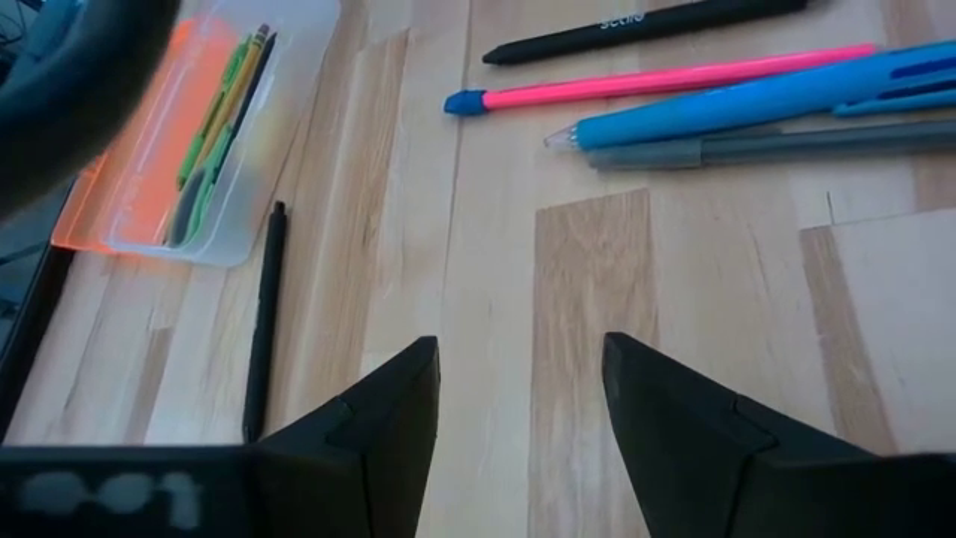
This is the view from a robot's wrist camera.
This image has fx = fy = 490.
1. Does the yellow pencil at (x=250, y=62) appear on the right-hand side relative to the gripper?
no
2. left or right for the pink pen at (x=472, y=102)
left
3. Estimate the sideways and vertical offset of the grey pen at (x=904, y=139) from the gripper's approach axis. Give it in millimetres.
right: 112 mm, then up: 45 mm
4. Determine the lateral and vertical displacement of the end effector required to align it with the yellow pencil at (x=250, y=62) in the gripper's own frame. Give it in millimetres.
left: 189 mm, then up: 83 mm
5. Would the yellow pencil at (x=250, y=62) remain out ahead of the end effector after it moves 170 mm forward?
yes
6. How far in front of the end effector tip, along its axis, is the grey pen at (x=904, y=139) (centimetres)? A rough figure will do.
5 cm
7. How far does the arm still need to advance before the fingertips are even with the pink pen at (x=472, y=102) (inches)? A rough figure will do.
6 in
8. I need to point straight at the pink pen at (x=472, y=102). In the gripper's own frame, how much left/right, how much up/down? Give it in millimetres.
left: 15 mm, then up: 54 mm
